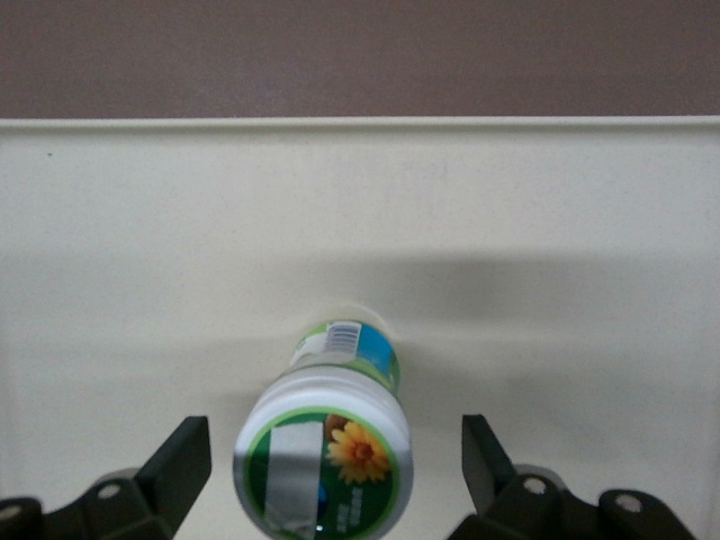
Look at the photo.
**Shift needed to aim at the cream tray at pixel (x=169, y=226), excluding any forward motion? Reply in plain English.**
8.2 centimetres left and 6.7 centimetres up in the gripper's own frame.

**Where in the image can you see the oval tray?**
This photo doesn't show any oval tray.

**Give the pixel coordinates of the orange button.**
This photo doesn't show any orange button.

